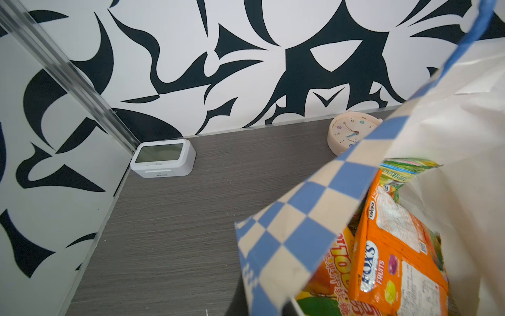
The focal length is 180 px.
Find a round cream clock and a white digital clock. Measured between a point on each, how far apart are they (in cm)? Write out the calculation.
Round cream clock: pixel (351, 125), depth ≈ 42.8 cm
White digital clock: pixel (162, 158), depth ≈ 41.5 cm
Difference in the image plane ≈ 45.9 cm
Depth difference = 42.8 - 41.5 = 1.3 cm
Straight-line distance = sqrt(difference in the image plane^2 + depth difference^2) = sqrt(45.9^2 + 1.3^2) = 45.9 cm
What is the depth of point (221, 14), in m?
0.35
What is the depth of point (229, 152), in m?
0.46
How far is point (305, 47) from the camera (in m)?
0.40
